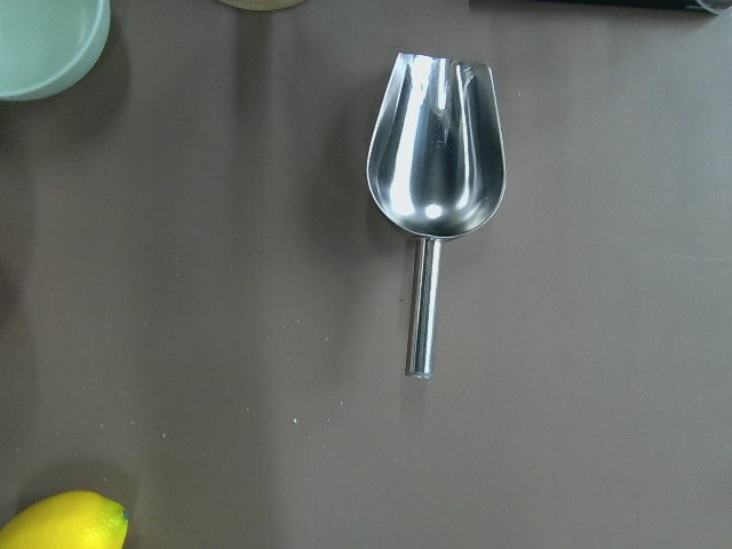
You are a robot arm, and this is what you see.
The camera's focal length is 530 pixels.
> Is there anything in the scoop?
No, it's empty.
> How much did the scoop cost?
The photo doesn't show what the scoop cost, so I can't tell.
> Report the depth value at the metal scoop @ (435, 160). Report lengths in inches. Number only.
14.9
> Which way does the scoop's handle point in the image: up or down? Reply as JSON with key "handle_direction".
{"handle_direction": "down"}
